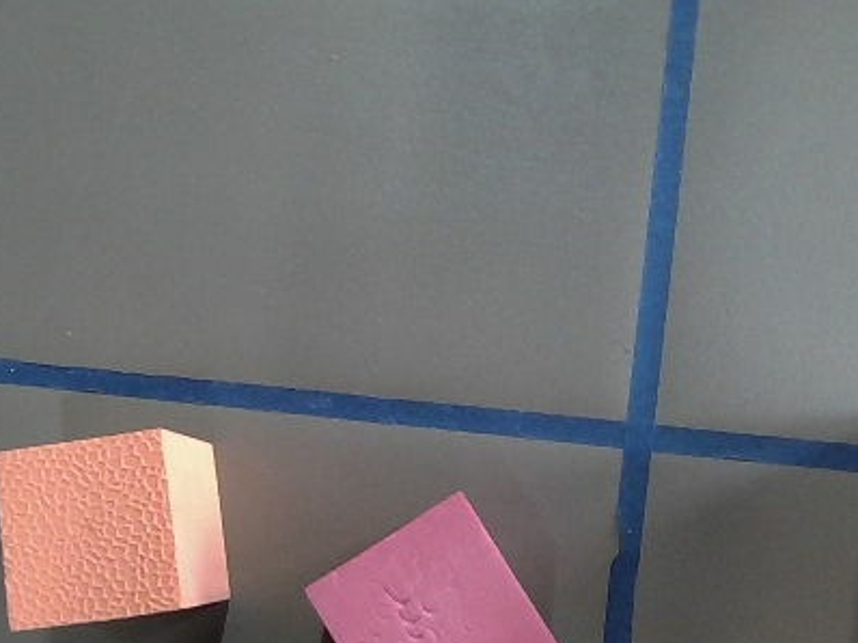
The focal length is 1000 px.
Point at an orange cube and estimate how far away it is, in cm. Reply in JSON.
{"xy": [111, 527], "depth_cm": 32.8}
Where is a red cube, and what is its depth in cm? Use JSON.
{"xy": [432, 620], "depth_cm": 31.5}
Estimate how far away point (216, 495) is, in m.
0.382
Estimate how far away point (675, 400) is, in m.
0.366
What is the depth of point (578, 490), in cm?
36.8
